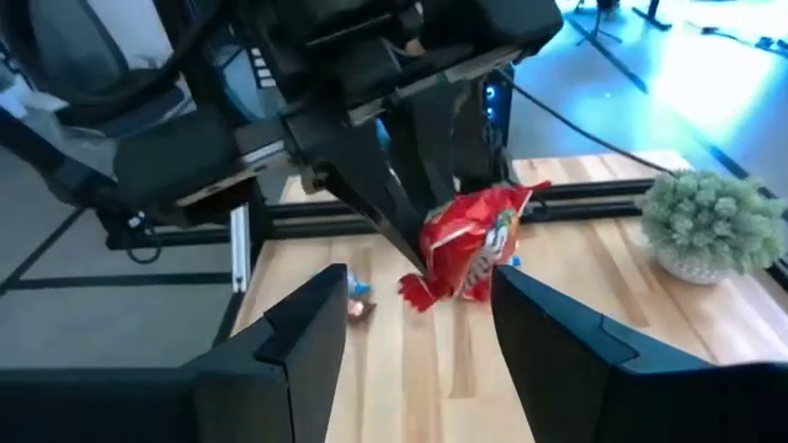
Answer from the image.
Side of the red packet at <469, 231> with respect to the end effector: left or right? Looks like right.
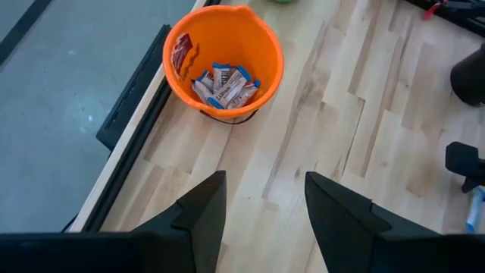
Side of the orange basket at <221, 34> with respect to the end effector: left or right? Looks like left.
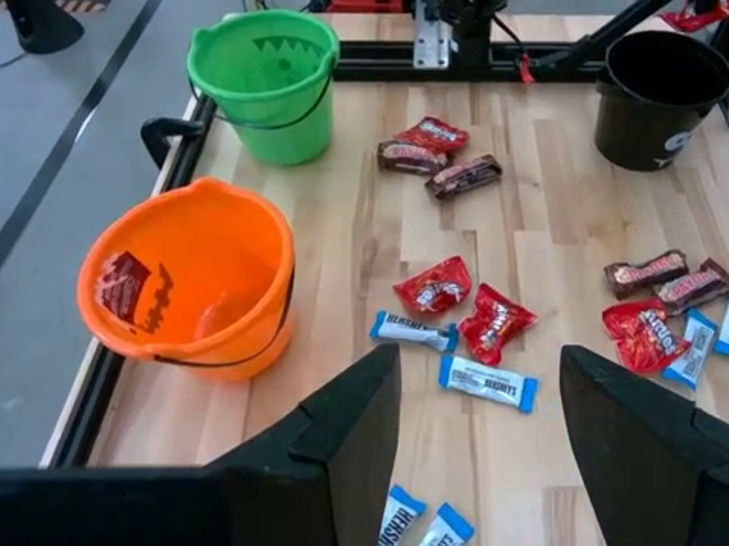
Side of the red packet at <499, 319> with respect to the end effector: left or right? Looks like right.
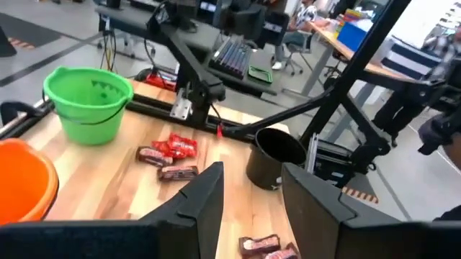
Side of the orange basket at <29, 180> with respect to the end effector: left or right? Looks like left.
